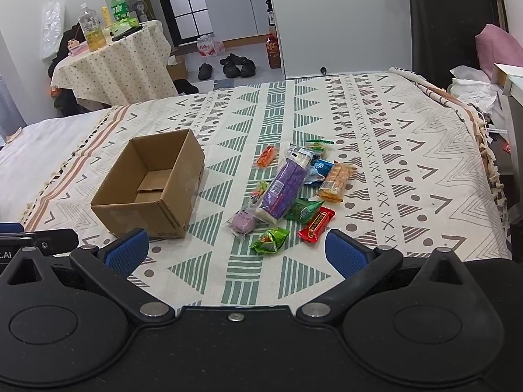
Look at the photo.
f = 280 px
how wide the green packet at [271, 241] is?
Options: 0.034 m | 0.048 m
0.034 m
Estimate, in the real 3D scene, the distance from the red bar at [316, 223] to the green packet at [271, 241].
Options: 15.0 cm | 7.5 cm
7.5 cm
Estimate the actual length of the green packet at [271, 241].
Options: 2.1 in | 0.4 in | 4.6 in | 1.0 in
2.1 in
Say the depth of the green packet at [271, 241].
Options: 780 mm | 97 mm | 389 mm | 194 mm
389 mm
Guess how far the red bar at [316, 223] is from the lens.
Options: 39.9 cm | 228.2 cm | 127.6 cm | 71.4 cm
39.9 cm
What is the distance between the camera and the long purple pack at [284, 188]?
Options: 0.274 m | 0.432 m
0.432 m
